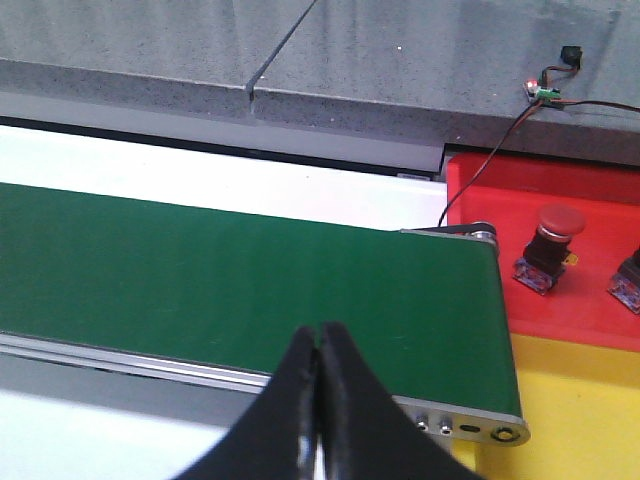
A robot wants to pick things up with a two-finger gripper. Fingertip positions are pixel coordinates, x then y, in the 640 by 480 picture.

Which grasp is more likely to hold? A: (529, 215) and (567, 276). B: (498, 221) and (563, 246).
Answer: A

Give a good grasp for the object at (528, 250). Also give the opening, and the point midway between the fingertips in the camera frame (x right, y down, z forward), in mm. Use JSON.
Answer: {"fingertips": [[516, 231], [587, 256]], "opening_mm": 58, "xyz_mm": [202, 13, 428]}

